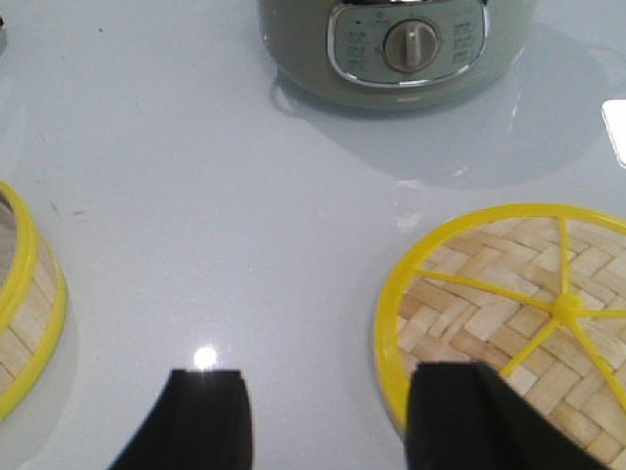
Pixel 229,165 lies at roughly fifty-five centimetres from the camera.
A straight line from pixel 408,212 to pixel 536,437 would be forty-two centimetres long.
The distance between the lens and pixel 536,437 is eight centimetres.
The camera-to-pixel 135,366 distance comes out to forty-three centimetres.
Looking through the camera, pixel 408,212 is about fifty centimetres away.
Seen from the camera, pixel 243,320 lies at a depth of forty-five centimetres.
